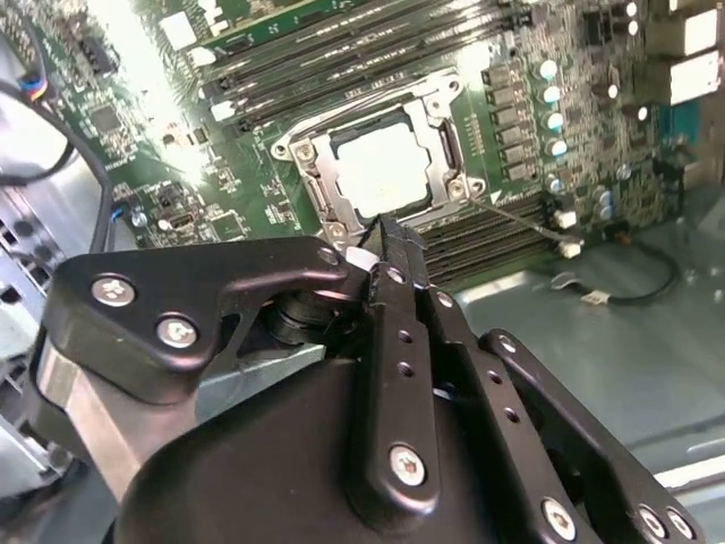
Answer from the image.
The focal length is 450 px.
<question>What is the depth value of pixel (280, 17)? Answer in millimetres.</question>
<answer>Looks like 182 millimetres.</answer>
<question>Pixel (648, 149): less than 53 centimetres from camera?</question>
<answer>Yes.</answer>
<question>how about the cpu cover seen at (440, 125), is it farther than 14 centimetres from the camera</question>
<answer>Yes.</answer>
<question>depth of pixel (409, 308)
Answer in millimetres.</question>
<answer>110 millimetres or so.</answer>
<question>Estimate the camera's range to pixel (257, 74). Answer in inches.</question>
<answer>About 8.4 inches.</answer>
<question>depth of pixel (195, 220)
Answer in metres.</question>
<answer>It's roughly 0.245 metres from the lens.</answer>
